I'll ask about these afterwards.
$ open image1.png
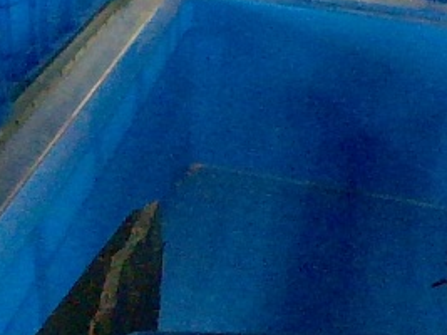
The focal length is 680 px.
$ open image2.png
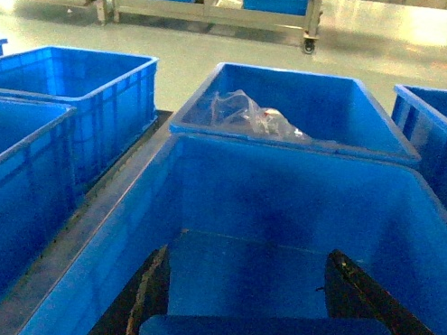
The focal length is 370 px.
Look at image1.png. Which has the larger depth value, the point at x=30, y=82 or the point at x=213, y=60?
The point at x=30, y=82.
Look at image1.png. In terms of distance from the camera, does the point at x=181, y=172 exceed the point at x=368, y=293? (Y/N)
Y.
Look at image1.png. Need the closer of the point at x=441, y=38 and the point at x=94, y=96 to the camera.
The point at x=94, y=96 is in front.
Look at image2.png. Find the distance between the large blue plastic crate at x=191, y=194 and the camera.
Its depth is about 53.2 centimetres.
